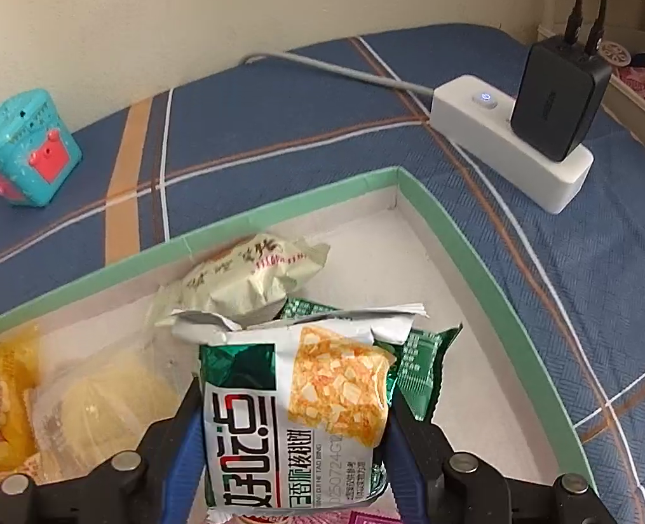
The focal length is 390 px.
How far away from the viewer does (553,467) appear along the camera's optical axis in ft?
0.420

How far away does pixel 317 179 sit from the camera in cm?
24.2

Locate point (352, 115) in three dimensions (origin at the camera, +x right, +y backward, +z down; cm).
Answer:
(2.4, -28.1, -11.0)

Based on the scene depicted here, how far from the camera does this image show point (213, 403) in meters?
0.094

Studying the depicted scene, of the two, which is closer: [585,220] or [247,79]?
[585,220]

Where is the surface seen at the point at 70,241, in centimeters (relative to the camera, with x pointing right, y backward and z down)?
(-18.0, -23.9, -1.8)

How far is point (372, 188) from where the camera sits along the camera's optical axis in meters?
0.210

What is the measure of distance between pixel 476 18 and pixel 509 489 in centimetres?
49.0

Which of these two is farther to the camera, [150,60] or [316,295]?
[150,60]

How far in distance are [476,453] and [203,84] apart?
375 mm

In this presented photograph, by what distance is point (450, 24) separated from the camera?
38.1cm

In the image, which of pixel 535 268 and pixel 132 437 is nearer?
pixel 132 437

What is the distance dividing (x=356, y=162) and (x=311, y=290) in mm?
97

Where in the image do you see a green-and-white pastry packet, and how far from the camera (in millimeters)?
(296, 409), 94 millimeters

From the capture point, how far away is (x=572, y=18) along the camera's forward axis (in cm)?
15.0

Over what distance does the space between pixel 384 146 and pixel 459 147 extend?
0.174 ft

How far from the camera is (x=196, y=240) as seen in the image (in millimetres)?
197

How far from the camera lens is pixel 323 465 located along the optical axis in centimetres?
9.4
